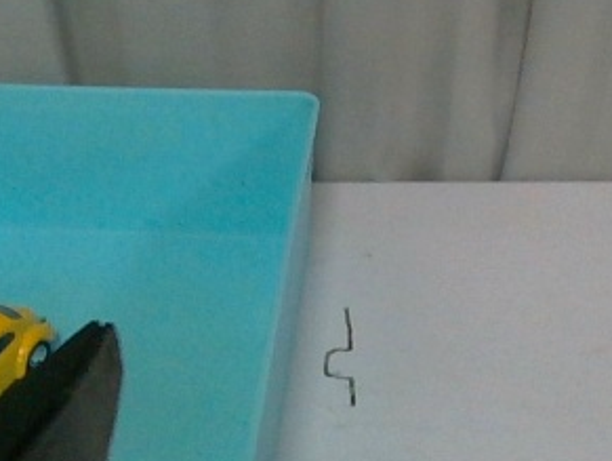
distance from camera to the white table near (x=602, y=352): 459 mm
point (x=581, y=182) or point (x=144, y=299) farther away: point (x=581, y=182)
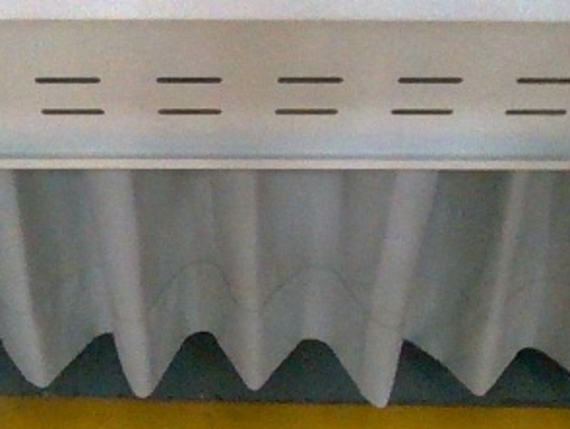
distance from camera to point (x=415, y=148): 580 mm
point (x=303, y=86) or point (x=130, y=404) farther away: point (x=130, y=404)
